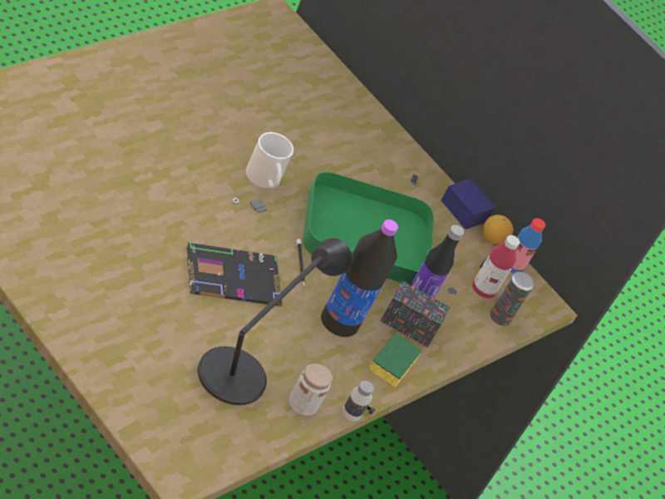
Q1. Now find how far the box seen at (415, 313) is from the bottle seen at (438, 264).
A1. 0.4 feet

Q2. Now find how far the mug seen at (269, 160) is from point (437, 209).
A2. 1.5 feet

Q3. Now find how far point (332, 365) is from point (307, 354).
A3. 0.2 feet

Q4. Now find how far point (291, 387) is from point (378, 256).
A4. 1.1 feet

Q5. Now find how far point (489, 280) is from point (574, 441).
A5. 4.1 feet

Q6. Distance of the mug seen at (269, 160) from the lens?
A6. 13.0 feet

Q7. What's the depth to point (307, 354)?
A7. 12.2 feet

